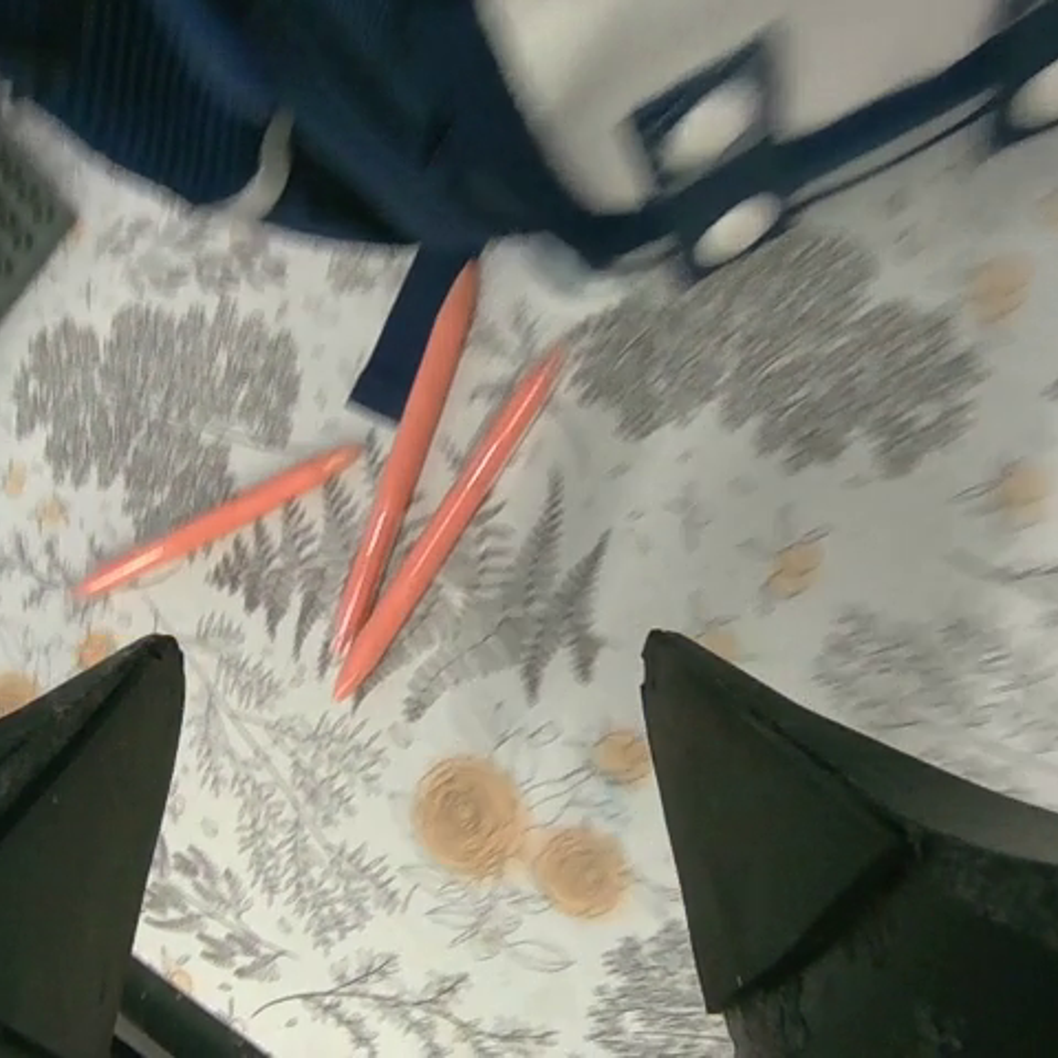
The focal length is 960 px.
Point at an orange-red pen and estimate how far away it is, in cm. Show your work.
Location: (428, 395)
Edges: (338, 655), (474, 261)
Size in the image = √((474 − 338)² + (655 − 261)²) = 417 px
Real size ≈ 14.7 cm
Depth = focal length × real size / size in the image = 960 × 14.7 / 417 = 33.8 cm
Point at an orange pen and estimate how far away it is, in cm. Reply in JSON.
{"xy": [311, 472], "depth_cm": 35.4}
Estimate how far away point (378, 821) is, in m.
0.333
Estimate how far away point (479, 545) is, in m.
0.328
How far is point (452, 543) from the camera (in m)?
0.331
